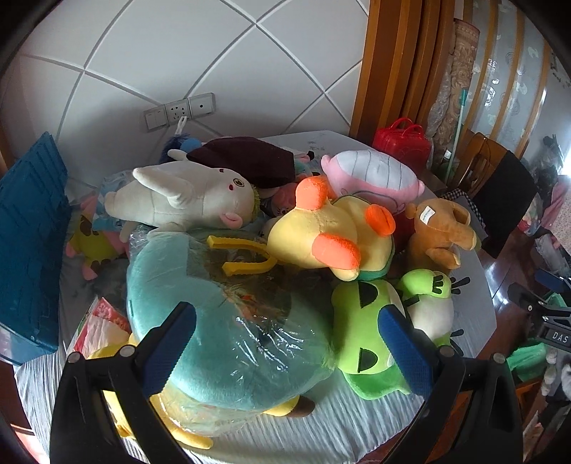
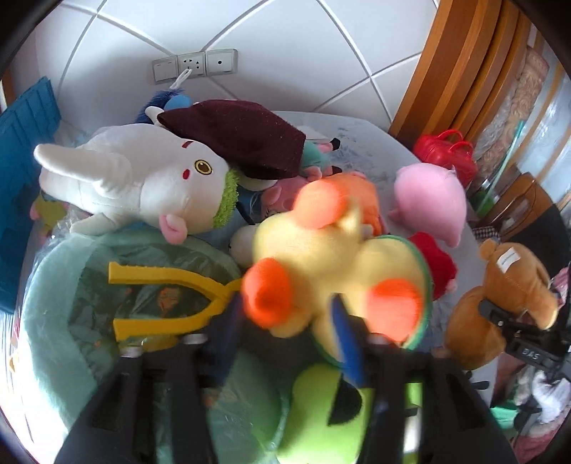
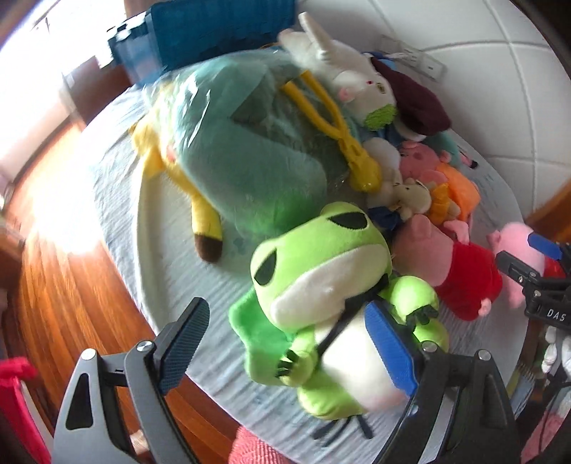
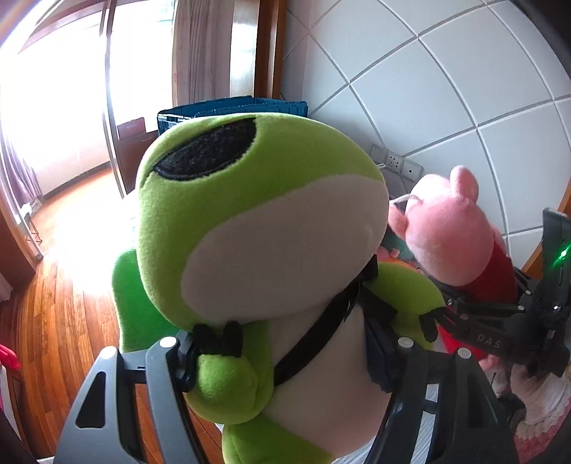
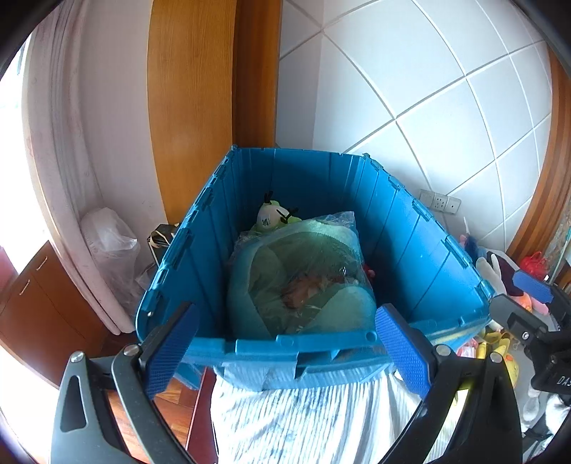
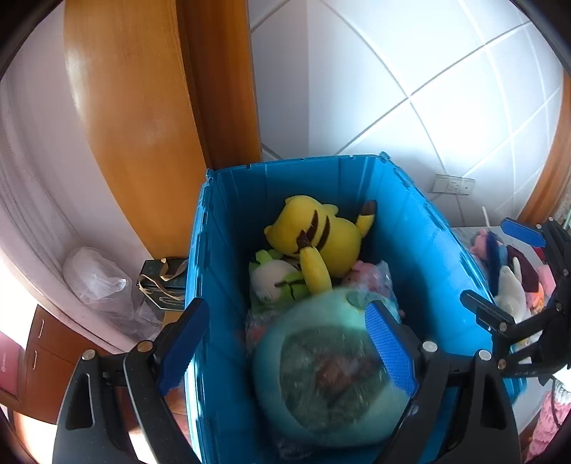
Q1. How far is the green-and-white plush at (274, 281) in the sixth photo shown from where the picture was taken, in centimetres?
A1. 39.3

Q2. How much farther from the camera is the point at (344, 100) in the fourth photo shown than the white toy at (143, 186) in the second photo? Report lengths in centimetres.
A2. 69.4

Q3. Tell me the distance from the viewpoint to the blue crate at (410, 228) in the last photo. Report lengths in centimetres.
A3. 38.5

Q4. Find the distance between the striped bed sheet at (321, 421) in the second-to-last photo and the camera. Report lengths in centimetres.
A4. 31.2

